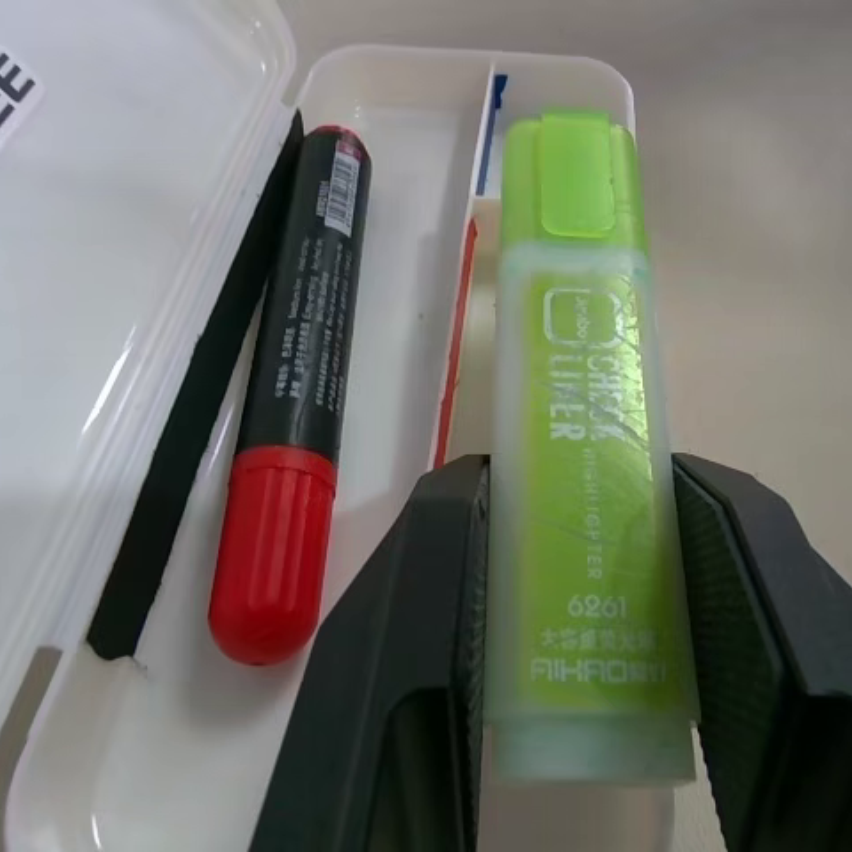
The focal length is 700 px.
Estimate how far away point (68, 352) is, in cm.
11.4
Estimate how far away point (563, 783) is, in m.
0.077
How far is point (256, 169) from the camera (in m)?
0.157
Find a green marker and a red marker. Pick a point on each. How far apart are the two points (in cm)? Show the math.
Green marker: pixel (588, 444), depth ≈ 9.1 cm
Red marker: pixel (291, 481), depth ≈ 11.7 cm
Difference across the image ≈ 4.8 cm
Depth difference = 11.7 − 9.1 = 2.6 cm
Straight-line distance = √(difference across the image² + depth difference²) = √(4.8² + 2.6²) = 5.5 cm
